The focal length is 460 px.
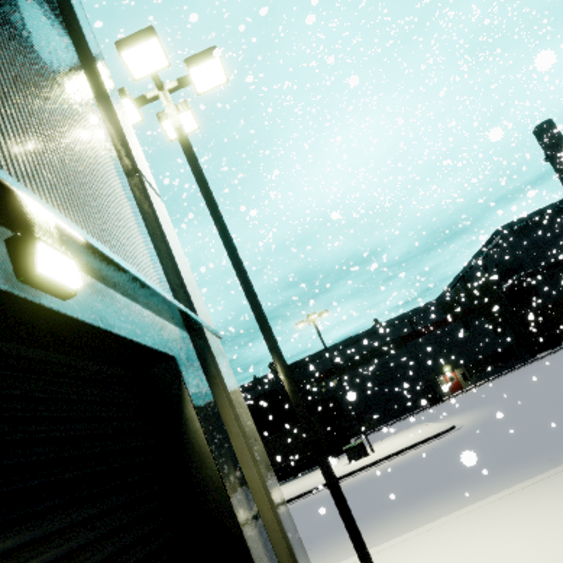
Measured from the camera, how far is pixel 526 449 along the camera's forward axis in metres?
14.0

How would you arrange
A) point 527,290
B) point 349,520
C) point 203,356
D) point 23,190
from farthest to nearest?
point 527,290 > point 349,520 > point 203,356 > point 23,190

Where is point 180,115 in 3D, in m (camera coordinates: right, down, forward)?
(-2.01, -3.23, 9.75)

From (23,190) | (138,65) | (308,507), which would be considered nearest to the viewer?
(23,190)

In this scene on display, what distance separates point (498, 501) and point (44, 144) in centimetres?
1045

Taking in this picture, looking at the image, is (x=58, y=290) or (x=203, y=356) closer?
(x=58, y=290)

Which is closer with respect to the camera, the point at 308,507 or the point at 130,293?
the point at 130,293

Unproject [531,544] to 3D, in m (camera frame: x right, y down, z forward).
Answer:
(3.98, 4.19, 6.82)

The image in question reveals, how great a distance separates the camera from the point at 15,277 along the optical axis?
2663 millimetres

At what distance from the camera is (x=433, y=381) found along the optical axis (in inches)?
2054

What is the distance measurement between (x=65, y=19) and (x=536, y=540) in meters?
11.1

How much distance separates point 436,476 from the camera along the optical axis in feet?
51.1

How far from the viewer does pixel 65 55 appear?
6796 millimetres

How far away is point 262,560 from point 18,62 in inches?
214

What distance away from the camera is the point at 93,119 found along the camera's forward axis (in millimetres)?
6626

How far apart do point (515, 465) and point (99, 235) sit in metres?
13.2

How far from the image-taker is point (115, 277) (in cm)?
392

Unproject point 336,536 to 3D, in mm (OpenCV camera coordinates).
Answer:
(1703, 7930, 13464)

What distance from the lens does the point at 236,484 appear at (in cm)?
505

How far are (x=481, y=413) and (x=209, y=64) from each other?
25620mm

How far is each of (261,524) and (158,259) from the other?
3732 millimetres

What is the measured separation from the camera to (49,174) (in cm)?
399

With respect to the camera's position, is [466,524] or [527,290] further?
[527,290]
